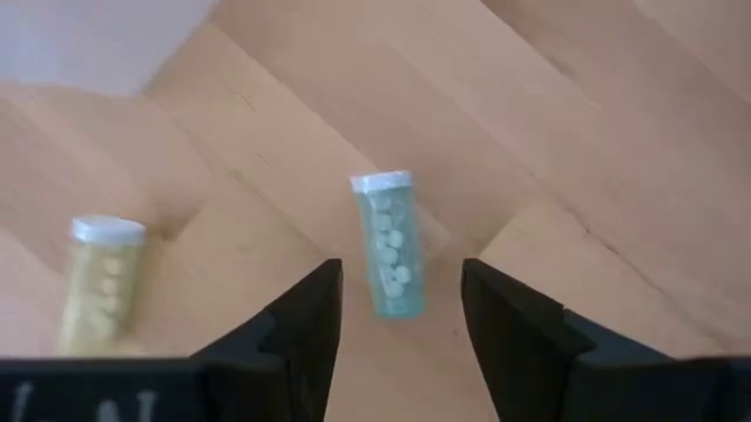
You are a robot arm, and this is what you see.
Suppose a robot drags the yellowish-green bottle at pixel <105, 281> a little to the left. Relative to the image, is that toward the centre or away from the centre?
away from the centre

If the camera image were flipped horizontally, on which side of the yellowish-green bottle at pixel <105, 281> would the pale teal bottle at pixel <387, 239> appear, left or right?
left

